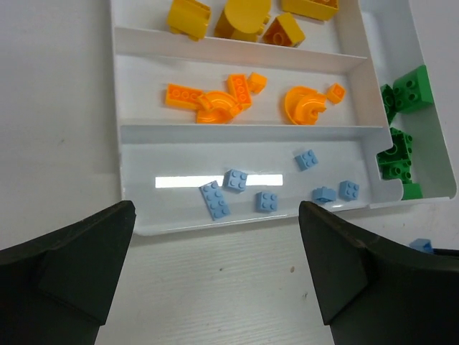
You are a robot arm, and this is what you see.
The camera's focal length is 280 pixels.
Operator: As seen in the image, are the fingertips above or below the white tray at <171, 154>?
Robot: Below.
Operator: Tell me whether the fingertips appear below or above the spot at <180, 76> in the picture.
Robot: Below.
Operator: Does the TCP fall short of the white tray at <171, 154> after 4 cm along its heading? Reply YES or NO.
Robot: YES.
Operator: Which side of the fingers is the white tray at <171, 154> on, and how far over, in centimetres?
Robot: 4.5 cm to the left.
